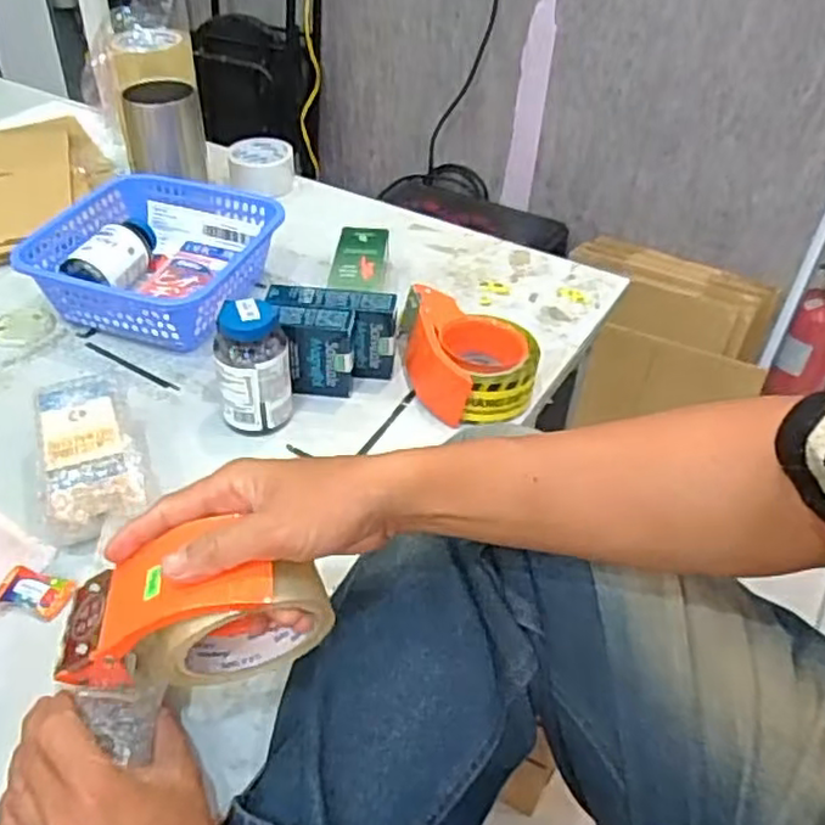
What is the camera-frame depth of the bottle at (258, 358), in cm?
67.7
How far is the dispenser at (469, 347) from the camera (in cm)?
73.4
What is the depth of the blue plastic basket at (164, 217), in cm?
83.5
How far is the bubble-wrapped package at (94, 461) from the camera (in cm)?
62.3
